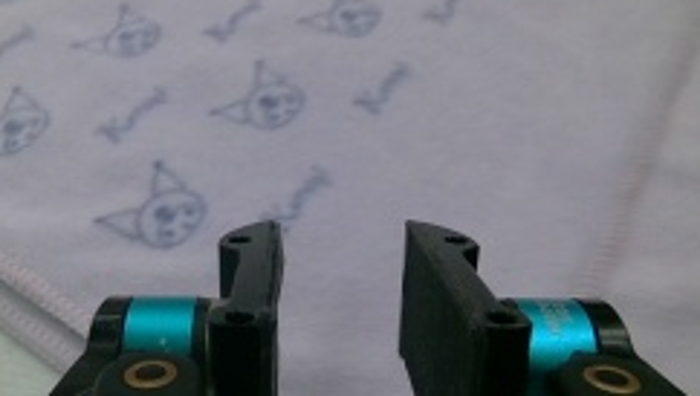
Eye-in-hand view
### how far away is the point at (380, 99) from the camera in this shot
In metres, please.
0.216 metres

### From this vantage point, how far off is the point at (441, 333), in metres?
0.086 metres

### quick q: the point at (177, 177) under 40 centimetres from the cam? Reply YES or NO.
YES

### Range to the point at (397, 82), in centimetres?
22.2 centimetres

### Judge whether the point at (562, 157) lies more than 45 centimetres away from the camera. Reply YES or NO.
NO

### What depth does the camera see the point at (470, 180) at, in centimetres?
19.7 centimetres

